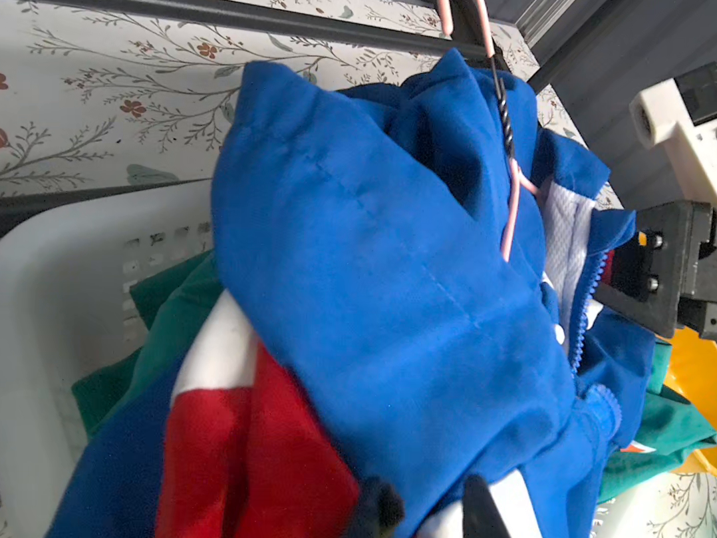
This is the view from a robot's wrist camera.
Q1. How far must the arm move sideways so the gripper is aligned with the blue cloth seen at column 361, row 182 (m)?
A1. 0.016 m to the left

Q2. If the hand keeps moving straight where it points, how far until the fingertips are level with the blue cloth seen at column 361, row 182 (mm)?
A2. 55 mm

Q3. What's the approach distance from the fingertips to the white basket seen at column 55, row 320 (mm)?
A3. 74 mm

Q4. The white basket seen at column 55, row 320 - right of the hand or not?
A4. nope

